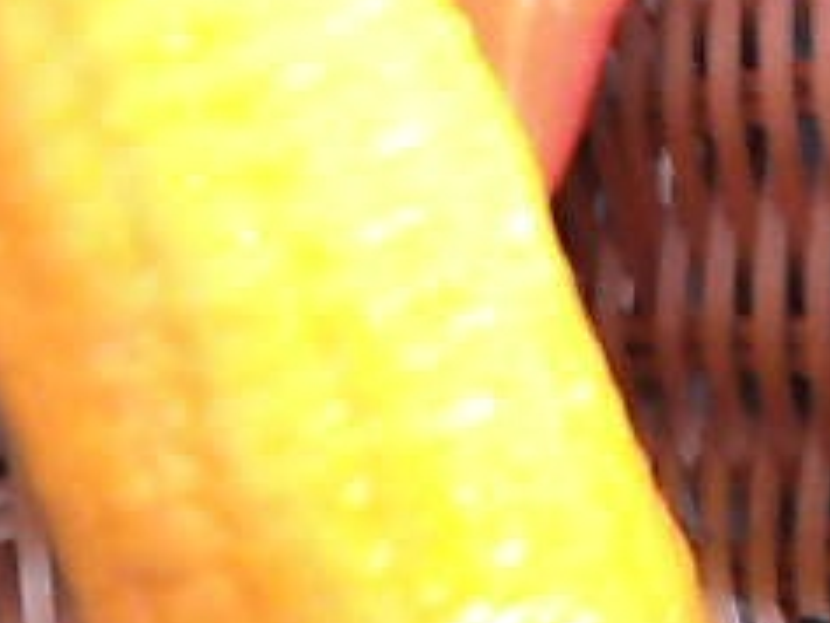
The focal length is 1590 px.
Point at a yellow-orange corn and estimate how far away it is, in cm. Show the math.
Pixel: (295, 502)
Edges: (44, 509), (578, 307)
Size in pixels = √((578 − 44)² + (509 − 307)²) = 571 px
Real size ≈ 4.3 cm
Distance = focal length × real size / size in pixels = 1590 × 4.3 / 571 = 12.0 cm
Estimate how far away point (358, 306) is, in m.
0.11
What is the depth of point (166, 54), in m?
0.11
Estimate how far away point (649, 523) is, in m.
0.12
